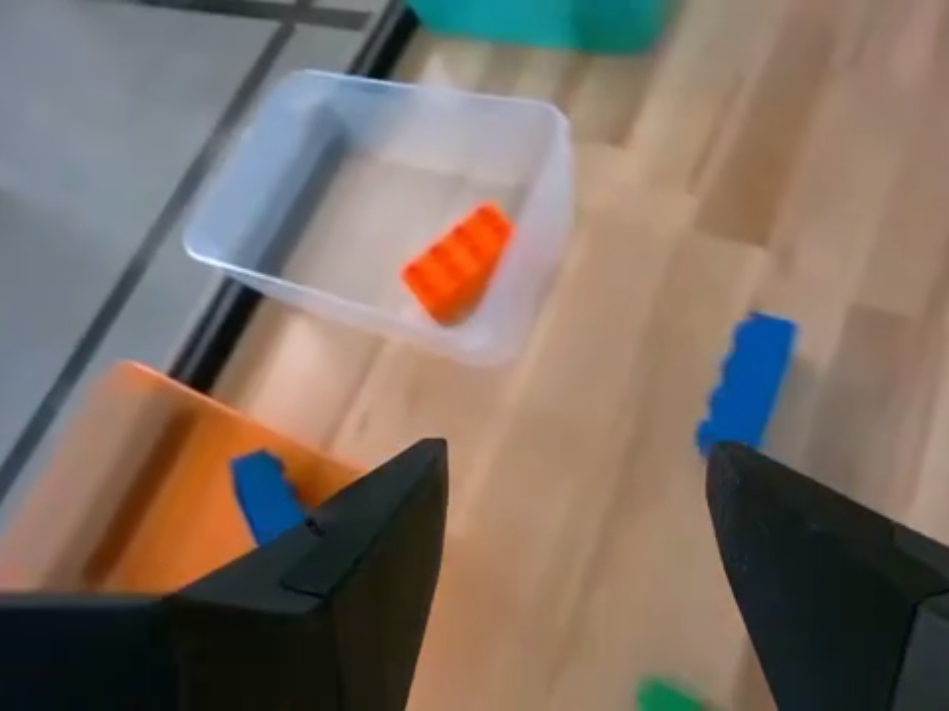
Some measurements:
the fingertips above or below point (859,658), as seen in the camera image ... Above.
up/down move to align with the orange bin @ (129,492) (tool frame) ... Down: 13.4 cm.
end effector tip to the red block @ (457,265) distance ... 24.2 cm.
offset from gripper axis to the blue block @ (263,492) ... Left: 14.0 cm; down: 11.0 cm.
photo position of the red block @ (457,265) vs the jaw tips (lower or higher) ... Higher.
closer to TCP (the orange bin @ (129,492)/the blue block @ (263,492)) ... The blue block.
